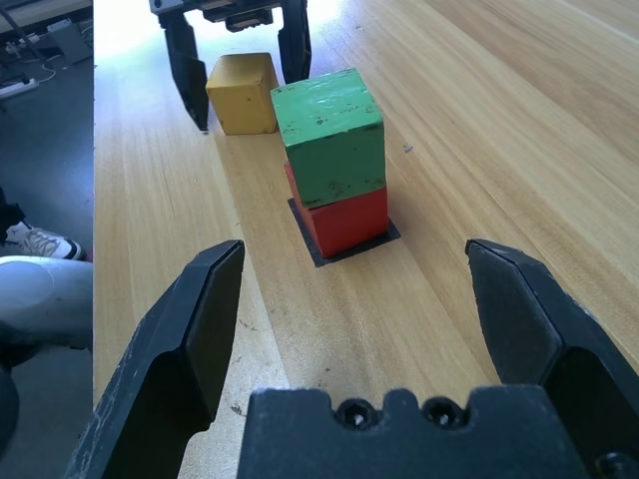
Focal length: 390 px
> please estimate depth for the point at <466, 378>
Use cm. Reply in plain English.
Roughly 16.4 centimetres.
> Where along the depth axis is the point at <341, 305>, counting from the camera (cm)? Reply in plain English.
19.3 centimetres.
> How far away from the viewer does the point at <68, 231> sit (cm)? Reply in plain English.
The point at <68, 231> sits about 137.5 centimetres away.
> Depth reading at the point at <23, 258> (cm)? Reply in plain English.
Its depth is about 41.5 centimetres.
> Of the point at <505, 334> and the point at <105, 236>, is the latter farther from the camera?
yes
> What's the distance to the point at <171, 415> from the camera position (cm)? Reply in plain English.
Approximately 8.2 centimetres.
